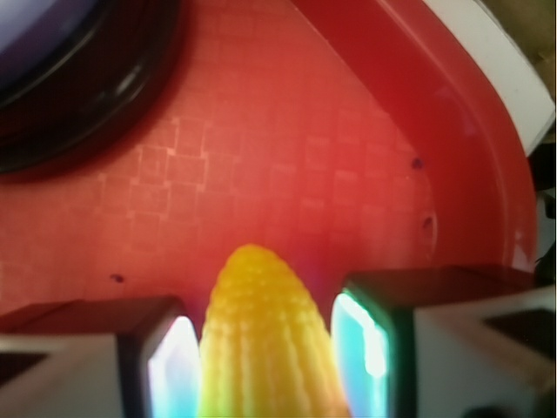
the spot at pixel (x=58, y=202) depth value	68mm.
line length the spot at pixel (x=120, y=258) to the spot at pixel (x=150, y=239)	8mm.
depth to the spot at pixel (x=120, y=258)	69mm.
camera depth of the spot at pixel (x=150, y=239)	70mm.
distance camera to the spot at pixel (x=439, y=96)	65mm.
